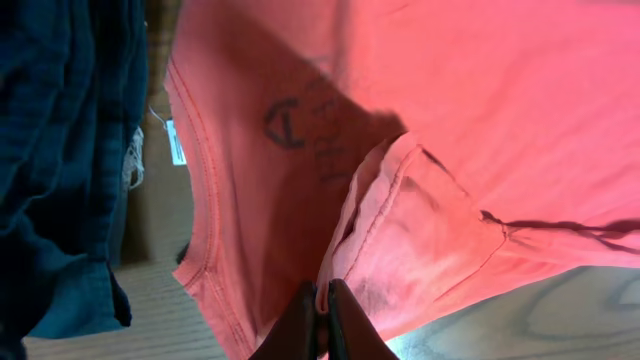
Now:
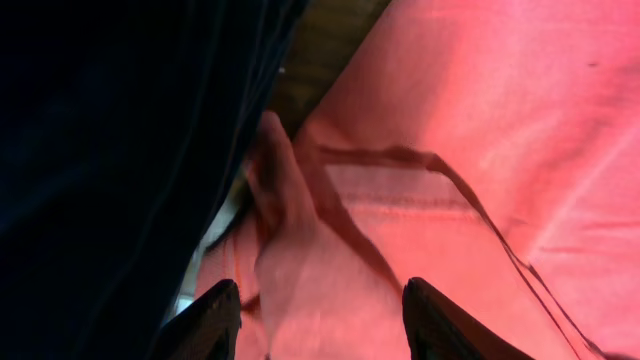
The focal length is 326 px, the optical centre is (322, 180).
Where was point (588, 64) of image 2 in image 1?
out of view
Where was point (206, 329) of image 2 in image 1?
on the gripper
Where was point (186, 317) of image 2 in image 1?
on the gripper
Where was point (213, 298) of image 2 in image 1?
on the gripper
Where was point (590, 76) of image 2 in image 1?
out of view
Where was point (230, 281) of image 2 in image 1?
on the gripper
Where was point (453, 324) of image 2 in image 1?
on the gripper
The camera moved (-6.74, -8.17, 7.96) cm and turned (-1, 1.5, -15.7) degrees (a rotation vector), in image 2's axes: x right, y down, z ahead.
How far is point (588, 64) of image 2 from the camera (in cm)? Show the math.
In image 1: out of view, so can't triangulate
Depth ~ 15.8 cm
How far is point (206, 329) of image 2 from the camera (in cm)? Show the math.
In image 1: it moves with the camera, so can't triangulate
Depth ~ 6.9 cm
